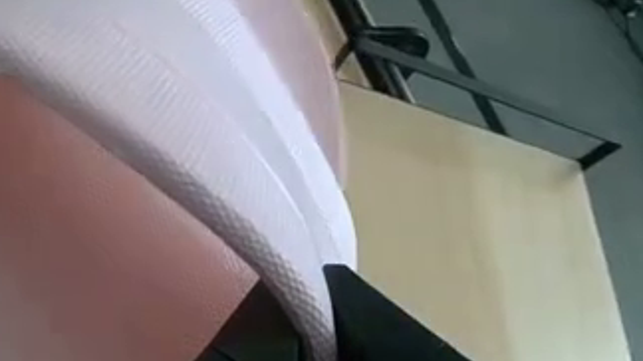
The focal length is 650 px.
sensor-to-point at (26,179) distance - 13.1 cm
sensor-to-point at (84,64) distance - 8.1 cm
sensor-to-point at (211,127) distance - 9.3 cm
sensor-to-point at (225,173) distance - 8.8 cm
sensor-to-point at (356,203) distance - 33.4 cm
